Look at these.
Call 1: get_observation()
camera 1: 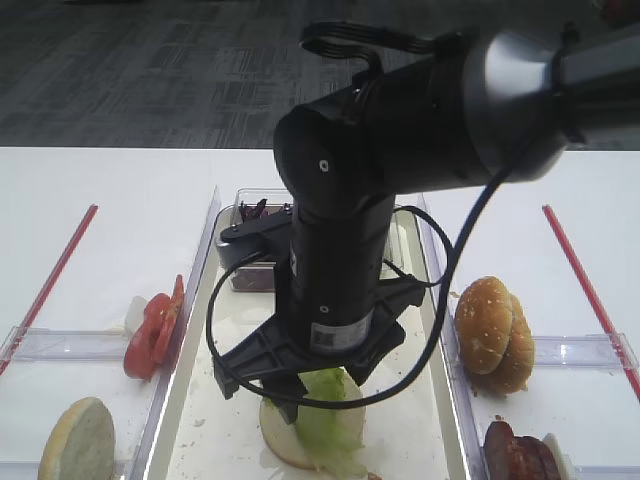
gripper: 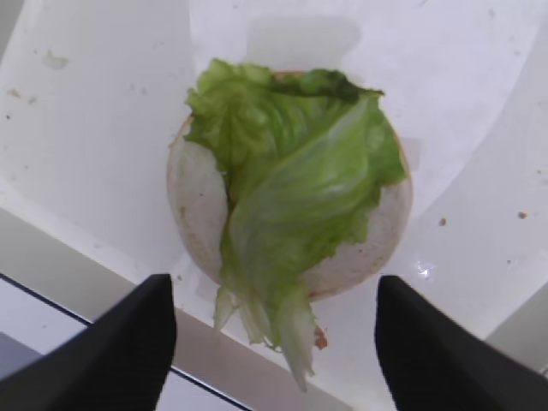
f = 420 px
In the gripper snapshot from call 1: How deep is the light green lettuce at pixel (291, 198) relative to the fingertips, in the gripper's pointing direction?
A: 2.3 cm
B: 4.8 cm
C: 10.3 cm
A
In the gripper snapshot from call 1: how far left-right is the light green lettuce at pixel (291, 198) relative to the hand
right: 0.5 cm
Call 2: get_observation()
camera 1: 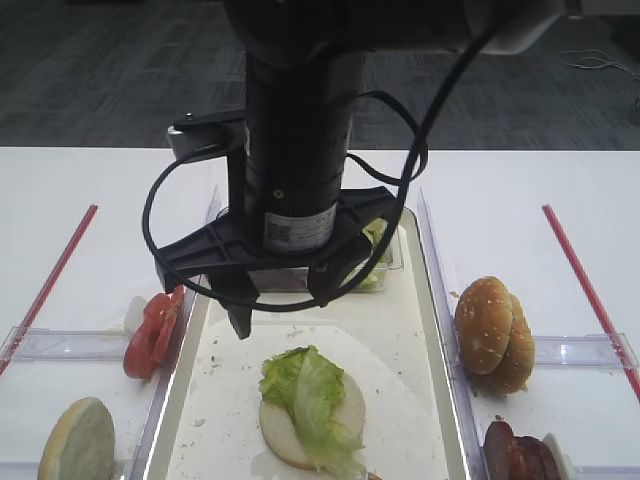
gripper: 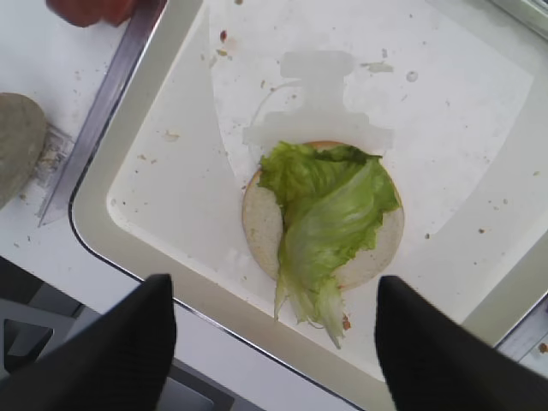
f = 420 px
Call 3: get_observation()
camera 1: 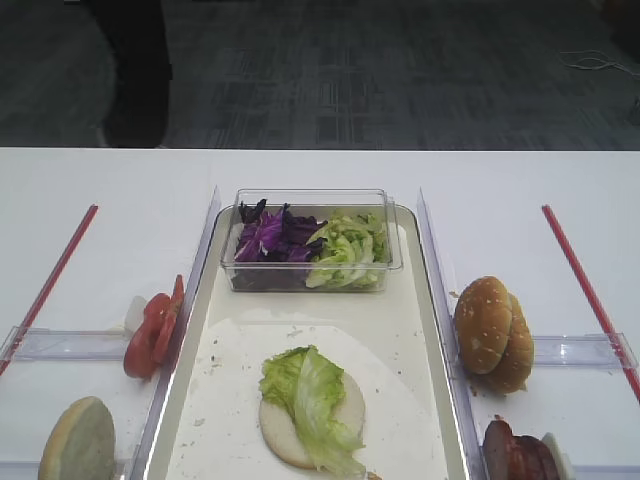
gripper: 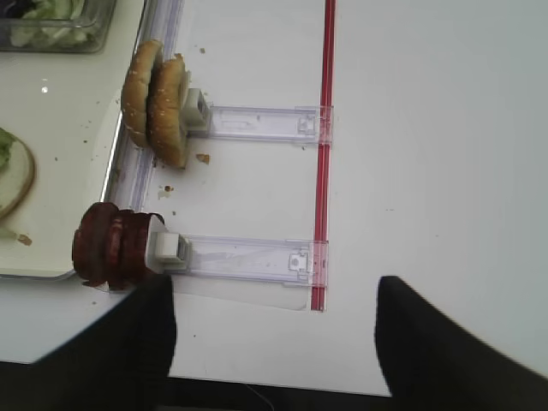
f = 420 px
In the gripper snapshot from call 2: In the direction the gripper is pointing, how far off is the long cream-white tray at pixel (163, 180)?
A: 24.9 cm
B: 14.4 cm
B
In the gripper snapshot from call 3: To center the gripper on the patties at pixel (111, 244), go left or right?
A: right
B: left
B
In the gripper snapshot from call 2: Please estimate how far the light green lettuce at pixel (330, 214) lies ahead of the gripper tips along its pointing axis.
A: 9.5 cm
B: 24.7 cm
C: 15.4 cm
A
